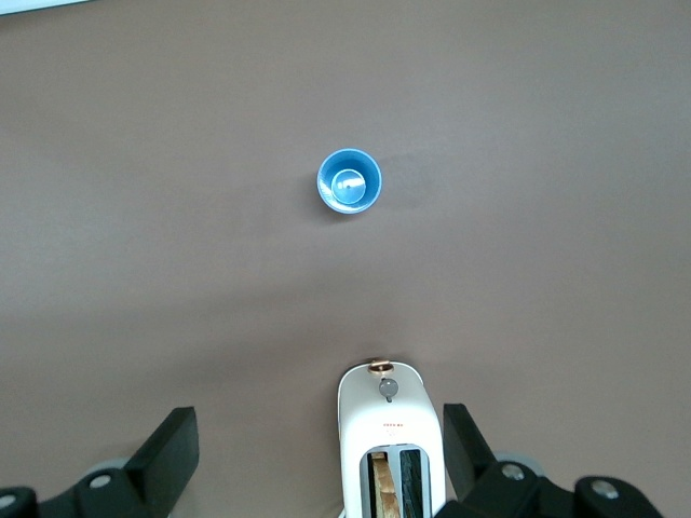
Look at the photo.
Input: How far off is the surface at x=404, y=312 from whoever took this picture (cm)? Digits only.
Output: 66.4
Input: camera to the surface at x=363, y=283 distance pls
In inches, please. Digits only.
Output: 25.9
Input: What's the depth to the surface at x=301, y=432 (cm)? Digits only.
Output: 68.8
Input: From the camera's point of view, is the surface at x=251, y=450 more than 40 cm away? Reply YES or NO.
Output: YES
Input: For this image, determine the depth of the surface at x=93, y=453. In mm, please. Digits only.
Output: 691
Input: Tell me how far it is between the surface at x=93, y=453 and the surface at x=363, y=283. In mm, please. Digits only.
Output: 534
